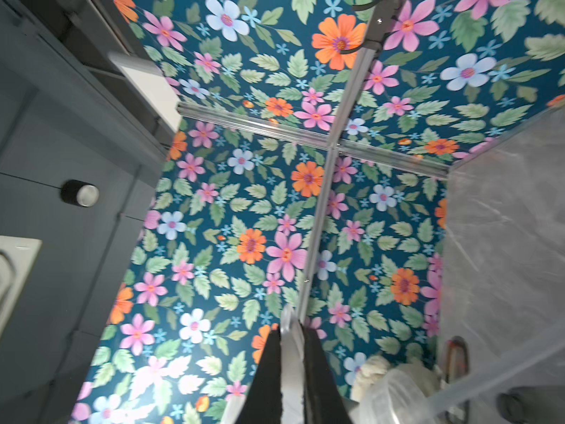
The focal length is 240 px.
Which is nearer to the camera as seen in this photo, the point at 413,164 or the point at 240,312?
the point at 240,312

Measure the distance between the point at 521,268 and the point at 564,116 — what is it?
0.282 meters

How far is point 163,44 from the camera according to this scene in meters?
0.585

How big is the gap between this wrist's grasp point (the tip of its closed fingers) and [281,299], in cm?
65.7

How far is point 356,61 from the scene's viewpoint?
0.469 meters

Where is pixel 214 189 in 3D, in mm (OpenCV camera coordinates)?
(-223, -71, 794)

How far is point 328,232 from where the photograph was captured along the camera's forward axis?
0.773 metres

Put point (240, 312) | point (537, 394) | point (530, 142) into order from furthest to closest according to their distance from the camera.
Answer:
1. point (240, 312)
2. point (530, 142)
3. point (537, 394)

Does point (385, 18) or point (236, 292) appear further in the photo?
point (236, 292)

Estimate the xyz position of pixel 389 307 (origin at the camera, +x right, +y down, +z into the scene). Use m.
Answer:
(0.328, 0.271, 0.727)

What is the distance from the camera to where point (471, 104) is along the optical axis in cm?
51.9

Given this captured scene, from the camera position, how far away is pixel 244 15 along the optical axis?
18.00 inches

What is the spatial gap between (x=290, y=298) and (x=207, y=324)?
255mm

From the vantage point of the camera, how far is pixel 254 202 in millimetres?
785

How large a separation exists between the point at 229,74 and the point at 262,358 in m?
0.682

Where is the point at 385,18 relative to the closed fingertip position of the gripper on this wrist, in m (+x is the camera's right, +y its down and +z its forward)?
(0.160, -0.334, 0.270)

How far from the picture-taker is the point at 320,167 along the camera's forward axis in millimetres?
809

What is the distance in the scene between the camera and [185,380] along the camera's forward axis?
681 millimetres

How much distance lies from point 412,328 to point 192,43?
0.938m

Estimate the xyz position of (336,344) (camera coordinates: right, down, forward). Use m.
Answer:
(0.161, 0.364, 0.706)

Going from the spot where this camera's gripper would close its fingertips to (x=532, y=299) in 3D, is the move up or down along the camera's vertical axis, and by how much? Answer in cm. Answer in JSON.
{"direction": "down", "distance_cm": 9.9}

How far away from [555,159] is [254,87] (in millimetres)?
669

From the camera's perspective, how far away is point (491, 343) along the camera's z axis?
484 millimetres

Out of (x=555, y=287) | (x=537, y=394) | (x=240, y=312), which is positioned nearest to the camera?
(x=537, y=394)

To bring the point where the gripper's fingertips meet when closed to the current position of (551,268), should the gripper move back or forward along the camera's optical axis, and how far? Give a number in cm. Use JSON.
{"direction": "forward", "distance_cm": 30.7}

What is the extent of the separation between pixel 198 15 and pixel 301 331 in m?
0.605

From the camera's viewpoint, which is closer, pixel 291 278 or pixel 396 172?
pixel 291 278
